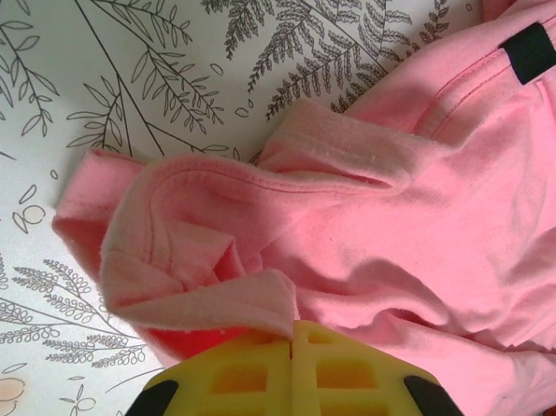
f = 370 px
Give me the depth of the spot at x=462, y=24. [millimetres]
Approx. 158 millimetres
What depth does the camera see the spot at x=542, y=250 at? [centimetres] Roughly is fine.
Approx. 25 centimetres
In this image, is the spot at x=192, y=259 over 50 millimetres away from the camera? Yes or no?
Yes
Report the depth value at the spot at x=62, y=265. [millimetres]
Approx. 120 millimetres
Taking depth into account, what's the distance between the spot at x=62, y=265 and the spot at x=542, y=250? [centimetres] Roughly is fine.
Approx. 29 centimetres
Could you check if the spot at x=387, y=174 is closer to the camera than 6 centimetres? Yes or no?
No
